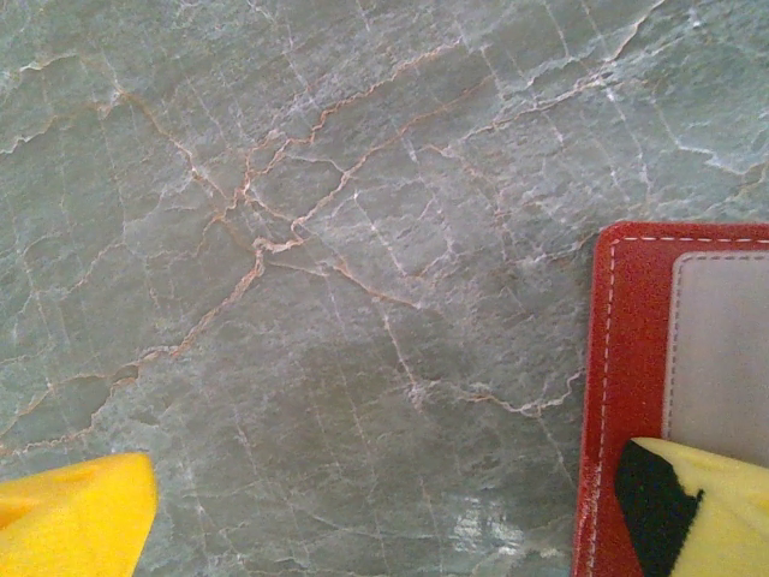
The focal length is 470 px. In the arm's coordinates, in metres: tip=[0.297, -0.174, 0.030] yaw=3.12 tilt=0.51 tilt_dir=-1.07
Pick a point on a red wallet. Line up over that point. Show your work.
Red wallet: at (642, 257)
Where the gripper would land: (407, 434)
Error right in the image ≈ 0.049 m
Error up in the image ≈ 0.040 m
Image right, in the arm's axes = (cos(yaw), sin(yaw)) = (cos(3.12), sin(3.12)) = (-1.000, 0.022)
Image up, in the arm's axes = (-sin(yaw), cos(yaw)) = (-0.022, -1.000)
Move = error right × image right + error up × image up = 0.049 × (-1.000, 0.022) + 0.040 × (-0.022, -1.000) = (-0.050, -0.039) m
New position = tip + move = (0.297, -0.174) + (-0.050, -0.039) = (0.247, -0.213) m
Length of the move = √((-0.050)² + (-0.039)²) = 0.063 m
Lined up before moving (within 0.02 m)? 0.063 ≥ 0.02, so no
